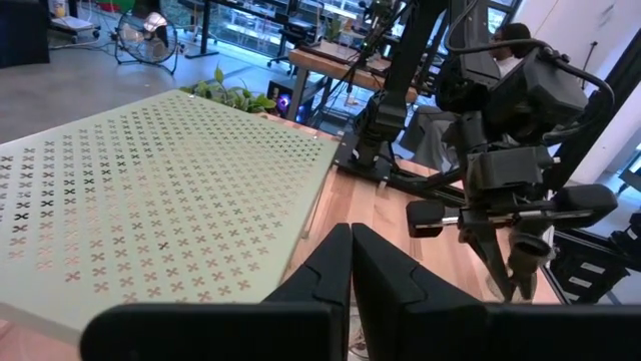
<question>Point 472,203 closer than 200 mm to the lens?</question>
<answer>no</answer>
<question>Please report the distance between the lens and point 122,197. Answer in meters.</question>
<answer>about 0.227 m</answer>
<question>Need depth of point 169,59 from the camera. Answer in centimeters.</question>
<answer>about 405.7 cm</answer>
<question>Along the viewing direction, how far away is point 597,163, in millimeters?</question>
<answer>about 3762 mm</answer>
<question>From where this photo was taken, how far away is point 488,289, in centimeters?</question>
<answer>about 49.9 cm</answer>
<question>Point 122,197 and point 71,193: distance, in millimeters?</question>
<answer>about 30 mm</answer>
